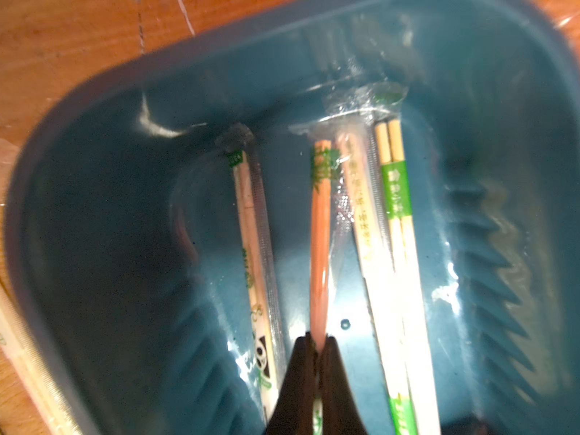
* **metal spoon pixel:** Metal spoon not visible.
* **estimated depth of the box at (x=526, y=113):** 6.9 cm.
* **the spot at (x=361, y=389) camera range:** 14.5 cm.
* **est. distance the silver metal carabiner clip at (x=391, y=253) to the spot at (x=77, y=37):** Not in the image.
